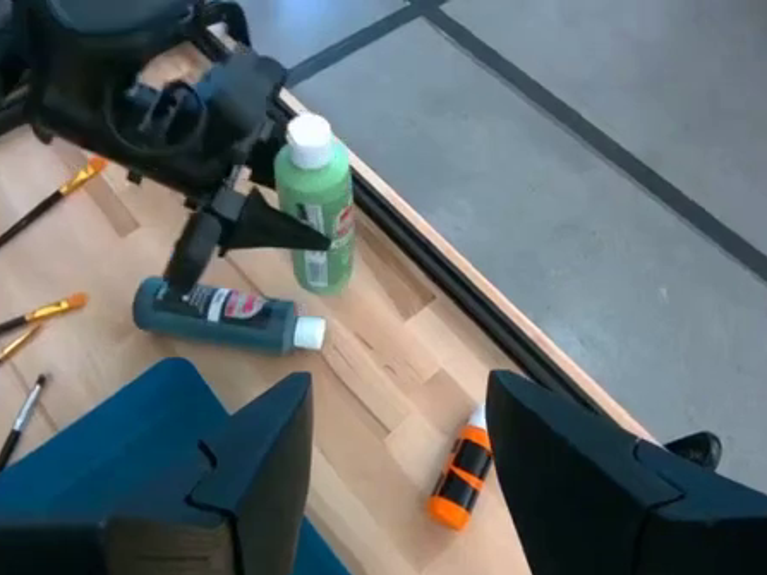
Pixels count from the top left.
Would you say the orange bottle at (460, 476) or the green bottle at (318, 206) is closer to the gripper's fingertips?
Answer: The green bottle.
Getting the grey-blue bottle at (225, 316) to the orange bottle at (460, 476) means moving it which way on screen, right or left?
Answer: Right.
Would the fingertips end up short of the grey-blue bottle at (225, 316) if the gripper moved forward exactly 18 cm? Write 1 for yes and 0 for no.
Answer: 1
